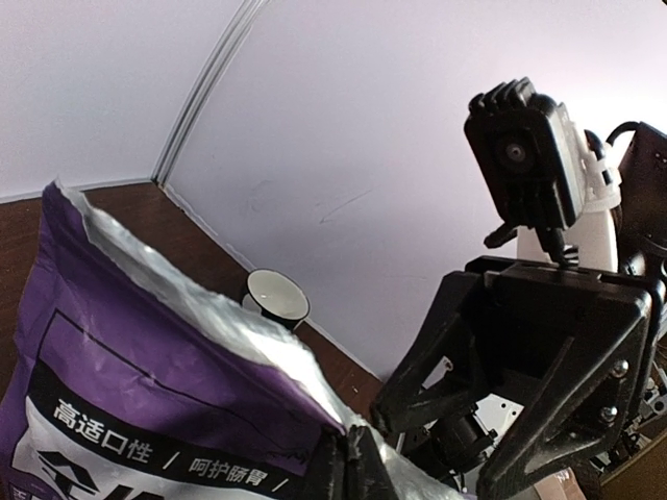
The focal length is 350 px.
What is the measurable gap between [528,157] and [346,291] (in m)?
0.577

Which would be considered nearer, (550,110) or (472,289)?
(550,110)

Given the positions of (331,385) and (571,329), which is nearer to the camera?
(571,329)

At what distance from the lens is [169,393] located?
90 mm

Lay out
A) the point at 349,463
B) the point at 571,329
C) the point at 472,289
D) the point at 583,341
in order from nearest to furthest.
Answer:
the point at 349,463
the point at 583,341
the point at 571,329
the point at 472,289

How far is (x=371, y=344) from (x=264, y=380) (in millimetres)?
615

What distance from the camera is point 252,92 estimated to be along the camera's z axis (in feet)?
2.073

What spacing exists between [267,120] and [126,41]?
1.021ft

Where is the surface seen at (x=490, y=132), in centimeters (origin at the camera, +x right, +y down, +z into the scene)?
(5.3, -4.6, 11.3)

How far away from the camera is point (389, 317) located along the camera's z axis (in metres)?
0.660

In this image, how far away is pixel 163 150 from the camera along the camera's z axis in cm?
69.3

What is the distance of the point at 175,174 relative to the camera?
0.730 meters

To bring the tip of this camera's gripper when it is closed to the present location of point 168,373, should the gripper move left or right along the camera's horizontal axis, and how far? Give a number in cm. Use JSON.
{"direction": "left", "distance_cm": 5.1}

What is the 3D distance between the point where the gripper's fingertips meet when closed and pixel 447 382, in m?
0.078

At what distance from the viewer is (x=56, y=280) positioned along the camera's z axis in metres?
0.079

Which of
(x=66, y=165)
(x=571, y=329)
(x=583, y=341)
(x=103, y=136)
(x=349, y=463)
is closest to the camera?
(x=349, y=463)

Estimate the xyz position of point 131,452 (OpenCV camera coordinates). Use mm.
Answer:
(-67, 61, 86)

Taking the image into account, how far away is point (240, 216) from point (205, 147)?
173 mm

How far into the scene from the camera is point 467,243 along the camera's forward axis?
1.922 ft

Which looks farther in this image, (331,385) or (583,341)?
(331,385)

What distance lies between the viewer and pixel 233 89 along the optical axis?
0.641m

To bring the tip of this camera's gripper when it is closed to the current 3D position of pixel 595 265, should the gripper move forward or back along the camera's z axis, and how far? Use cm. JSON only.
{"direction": "forward", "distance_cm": 6.3}

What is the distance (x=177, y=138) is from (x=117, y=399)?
74.0cm

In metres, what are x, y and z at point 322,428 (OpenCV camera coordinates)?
(-0.005, 0.045, 0.087)

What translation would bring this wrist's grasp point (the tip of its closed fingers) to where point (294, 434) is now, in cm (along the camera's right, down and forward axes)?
(-1.6, 0.2, 0.8)

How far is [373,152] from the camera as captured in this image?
0.596 m

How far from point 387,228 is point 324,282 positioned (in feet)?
0.538
